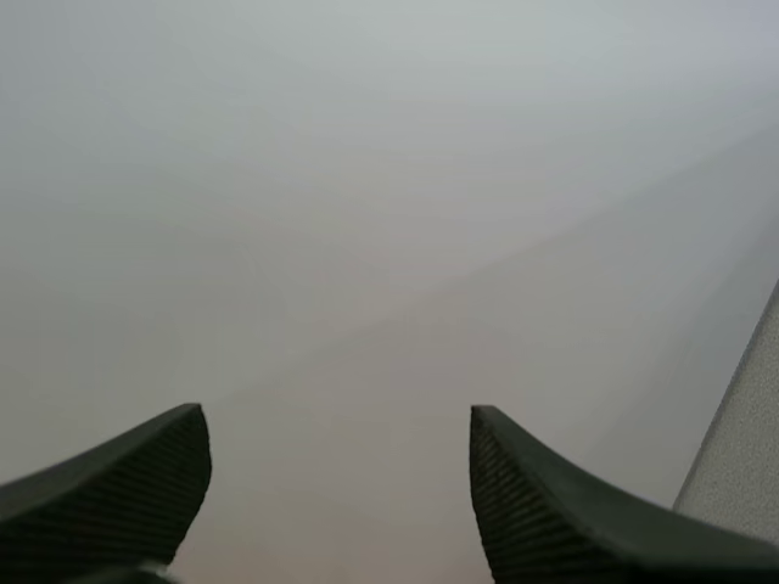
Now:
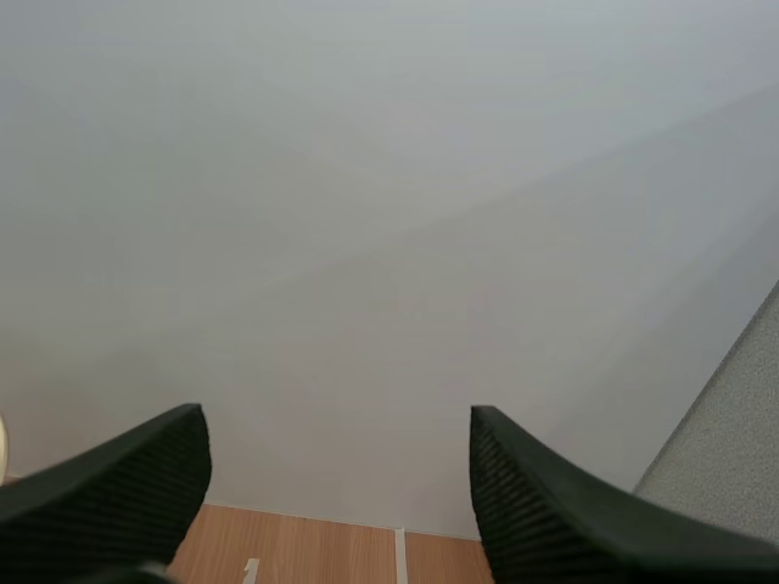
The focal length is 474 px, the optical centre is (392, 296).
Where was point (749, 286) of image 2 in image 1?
[727, 335]
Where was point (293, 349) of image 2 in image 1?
[289, 437]
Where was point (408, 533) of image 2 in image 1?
out of view
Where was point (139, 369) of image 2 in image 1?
hidden
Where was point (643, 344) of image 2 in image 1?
[635, 402]
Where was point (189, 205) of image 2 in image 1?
[180, 305]
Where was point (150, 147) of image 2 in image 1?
[142, 256]
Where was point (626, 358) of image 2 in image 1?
[620, 416]
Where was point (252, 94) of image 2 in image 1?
[235, 200]
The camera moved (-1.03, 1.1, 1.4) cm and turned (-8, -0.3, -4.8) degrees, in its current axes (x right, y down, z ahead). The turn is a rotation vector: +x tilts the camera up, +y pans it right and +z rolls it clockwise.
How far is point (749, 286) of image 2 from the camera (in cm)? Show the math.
In image 1: (727, 335)
Lens distortion: small
With the camera's turn undone = (727, 335) rotated by (8, 0.3, 4.8) degrees = (727, 297)
Disparity in x = 727 − 749 = -22 px
Pixels from centre = 727 − 392 = 335 px
Depth = (focal length × move right − pixels from centre × move ahead) / disparity = (474 × (-1.03) − 335 × 1.4) / (-22) = (-488.22 − 469) / (-22) = -957.22 / (-22) = 43.5 cm
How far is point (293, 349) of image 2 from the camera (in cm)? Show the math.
In image 1: (289, 437)
Lens distortion: small
With the camera's turn undone = (289, 437) rotated by (8, 0.3, 4.8) degrees = (286, 359)
Disparity in y = 359 − 349 = 10 px
Pixels from centre = 359 − 296 = 63 px
Depth = (focal length × move down − pixels from centre × move ahead) / disparity = (474 × 1.1 − 63 × 1.4) / 10 = (521.4 − 88.2) / 10 = 433.2 / 10 = 43.3 cm
